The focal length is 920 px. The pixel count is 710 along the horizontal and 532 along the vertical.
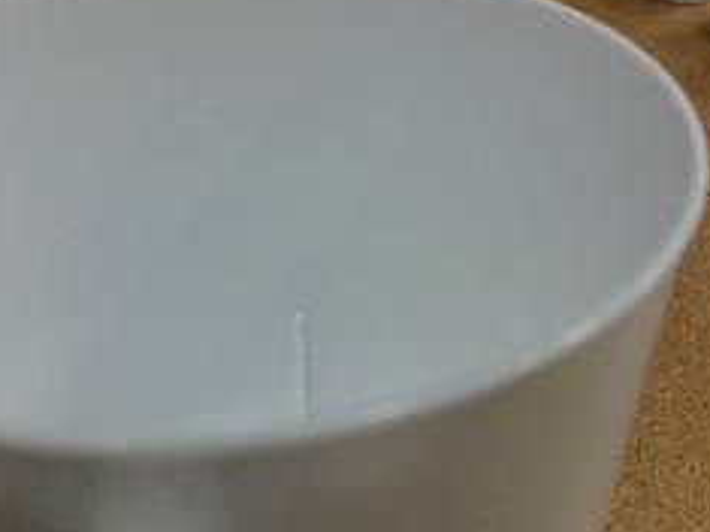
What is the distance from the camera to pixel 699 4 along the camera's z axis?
23.22 inches

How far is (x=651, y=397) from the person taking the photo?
1.058 feet

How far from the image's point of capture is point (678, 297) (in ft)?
1.200

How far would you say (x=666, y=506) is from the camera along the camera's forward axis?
0.942 feet

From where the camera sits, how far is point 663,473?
11.72 inches

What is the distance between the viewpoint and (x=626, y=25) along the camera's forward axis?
56.8 centimetres
